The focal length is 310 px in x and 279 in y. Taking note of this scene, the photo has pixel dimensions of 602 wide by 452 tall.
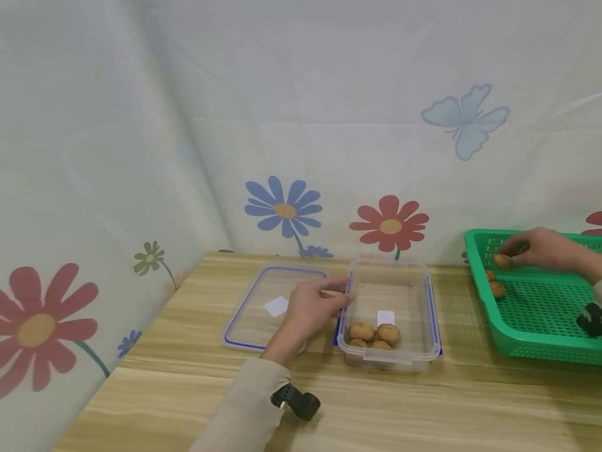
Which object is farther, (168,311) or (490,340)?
(168,311)

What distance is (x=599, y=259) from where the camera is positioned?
35.2cm

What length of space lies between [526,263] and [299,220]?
407mm

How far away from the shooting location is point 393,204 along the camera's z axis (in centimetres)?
54.6

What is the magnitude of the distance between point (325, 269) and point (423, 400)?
31.5cm

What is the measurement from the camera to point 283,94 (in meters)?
0.458

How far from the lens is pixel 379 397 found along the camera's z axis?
414 millimetres

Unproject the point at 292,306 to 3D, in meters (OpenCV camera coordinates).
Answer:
(-0.010, 0.128, 0.444)

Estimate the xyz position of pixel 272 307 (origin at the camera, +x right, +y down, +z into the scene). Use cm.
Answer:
(-5.1, 16.7, 58.1)

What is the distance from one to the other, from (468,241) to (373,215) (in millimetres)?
182

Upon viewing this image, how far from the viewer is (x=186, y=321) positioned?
1.869 ft

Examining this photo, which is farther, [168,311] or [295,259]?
[295,259]

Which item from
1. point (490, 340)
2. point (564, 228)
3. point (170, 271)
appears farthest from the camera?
point (170, 271)

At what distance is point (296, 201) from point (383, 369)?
347 mm

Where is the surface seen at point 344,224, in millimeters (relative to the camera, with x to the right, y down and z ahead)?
(88, -4, 605)

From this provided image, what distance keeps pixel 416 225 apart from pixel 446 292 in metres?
0.155

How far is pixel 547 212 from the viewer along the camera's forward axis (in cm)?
49.8

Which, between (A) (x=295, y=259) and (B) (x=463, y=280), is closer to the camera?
(B) (x=463, y=280)

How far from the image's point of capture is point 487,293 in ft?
1.372

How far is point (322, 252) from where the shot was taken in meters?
0.674

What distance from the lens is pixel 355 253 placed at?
0.653 meters

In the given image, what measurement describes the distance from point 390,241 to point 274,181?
0.265 m

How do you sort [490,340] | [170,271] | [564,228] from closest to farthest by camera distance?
[490,340], [564,228], [170,271]
